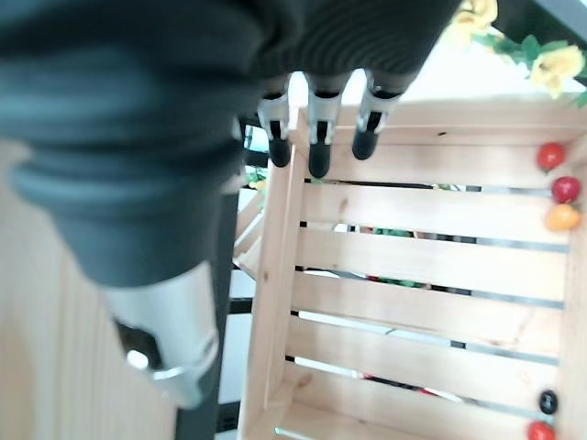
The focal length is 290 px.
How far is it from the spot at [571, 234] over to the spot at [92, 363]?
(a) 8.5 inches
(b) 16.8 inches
(b)
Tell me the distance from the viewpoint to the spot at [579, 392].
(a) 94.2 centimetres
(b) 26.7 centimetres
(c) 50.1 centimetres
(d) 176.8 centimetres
(b)
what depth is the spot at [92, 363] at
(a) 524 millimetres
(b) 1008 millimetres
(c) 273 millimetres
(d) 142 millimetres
(d)
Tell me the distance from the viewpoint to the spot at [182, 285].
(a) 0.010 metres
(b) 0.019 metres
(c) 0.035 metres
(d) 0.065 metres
(d)
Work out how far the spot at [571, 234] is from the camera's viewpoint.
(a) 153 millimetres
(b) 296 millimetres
(b)
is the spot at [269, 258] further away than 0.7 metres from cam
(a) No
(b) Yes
(a)
